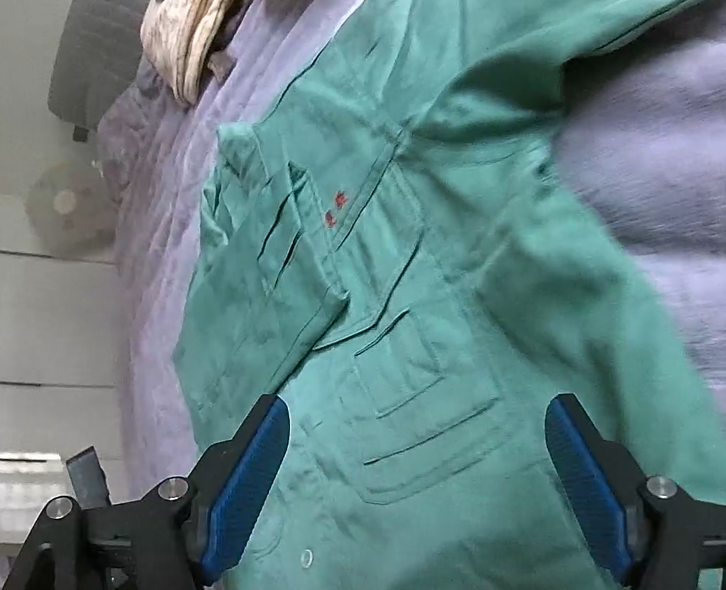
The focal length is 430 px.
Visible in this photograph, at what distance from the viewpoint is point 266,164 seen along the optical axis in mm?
355

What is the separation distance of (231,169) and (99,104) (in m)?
1.494

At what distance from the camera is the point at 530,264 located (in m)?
0.171

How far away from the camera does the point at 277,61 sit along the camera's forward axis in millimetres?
434

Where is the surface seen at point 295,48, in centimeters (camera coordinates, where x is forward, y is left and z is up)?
(40.2, 8.0, 26.0)

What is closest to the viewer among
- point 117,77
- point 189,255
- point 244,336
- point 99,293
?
point 244,336

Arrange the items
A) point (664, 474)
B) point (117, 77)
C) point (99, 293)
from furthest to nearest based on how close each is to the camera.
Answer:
point (99, 293) → point (117, 77) → point (664, 474)

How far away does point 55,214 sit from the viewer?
163.7 centimetres

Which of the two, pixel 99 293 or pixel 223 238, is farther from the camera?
pixel 99 293

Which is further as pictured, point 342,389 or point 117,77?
point 117,77

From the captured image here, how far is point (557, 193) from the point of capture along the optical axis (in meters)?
0.166

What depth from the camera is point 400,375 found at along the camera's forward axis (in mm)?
216

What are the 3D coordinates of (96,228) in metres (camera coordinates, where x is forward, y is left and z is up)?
(1.801, 1.318, 0.309)

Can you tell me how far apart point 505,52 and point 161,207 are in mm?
826

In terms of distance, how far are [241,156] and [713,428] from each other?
415mm

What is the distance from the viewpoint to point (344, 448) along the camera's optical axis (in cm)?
24.4

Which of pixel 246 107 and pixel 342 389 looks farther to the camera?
pixel 246 107

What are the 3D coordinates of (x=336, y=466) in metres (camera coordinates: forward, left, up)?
(0.248, 0.018, -0.104)

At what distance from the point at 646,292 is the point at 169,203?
805 millimetres

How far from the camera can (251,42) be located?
524 mm

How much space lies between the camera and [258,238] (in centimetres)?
35.7

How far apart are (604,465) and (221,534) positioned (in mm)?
79

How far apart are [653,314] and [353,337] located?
0.162m
